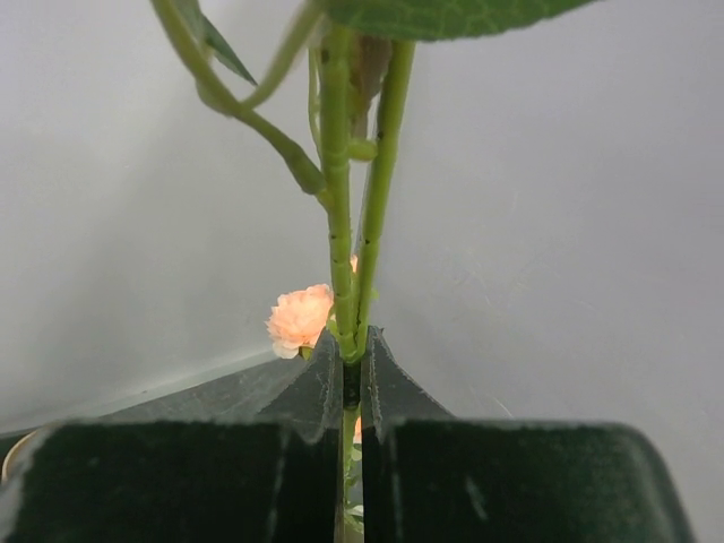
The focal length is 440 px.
- How far away from the viewer does pixel column 679, row 182 sit?
- 35.7 cm
- Pixel column 246, row 387 further away than pixel column 549, row 240?
- Yes
- Looking at this photo, is pixel column 324, row 419 farther from the camera than pixel column 134, row 375?
- No
- camera to pixel column 259, row 275 distance pls
- 72.6 cm
- Checking: how far is pixel column 307, row 227 from my camera right now?
- 72.1 cm
- Length of the straight line joining pixel column 549, row 240 and pixel column 134, row 375?
- 64.8 cm
